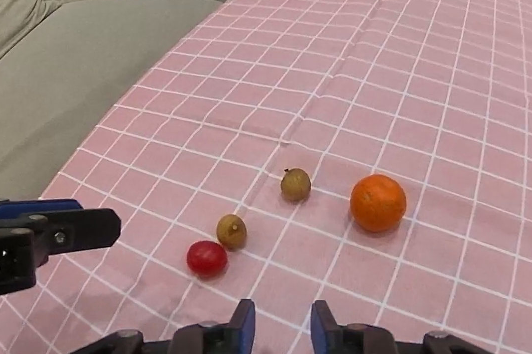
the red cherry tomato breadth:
31 millimetres.
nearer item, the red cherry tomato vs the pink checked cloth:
The red cherry tomato.
